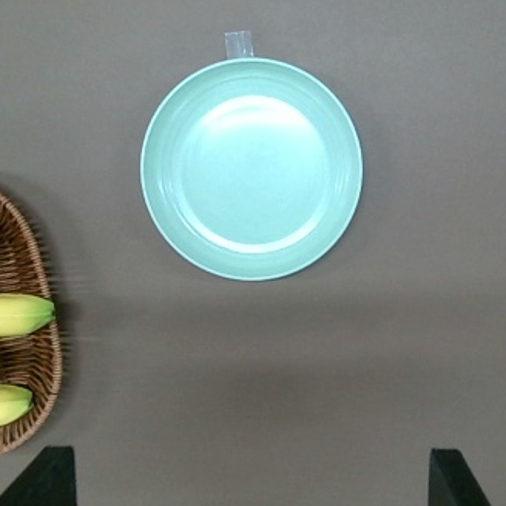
Prompt: teleop check: sideways distance from claw to the pale green plate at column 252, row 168?
A) right by 2.7 centimetres
B) left by 2.7 centimetres
Response: B)

Prompt: Compute the distance along the gripper's forward axis from the finger tips to the pale green plate.
A) 24.6 centimetres
B) 63.5 centimetres
C) 39.6 centimetres
D) 15.3 centimetres
Response: C)

Prompt: Estimate the vertical offset, in the tool frame, from the end-effector axis to the pale green plate.
A) down by 8.9 centimetres
B) up by 8.9 centimetres
Response: B)

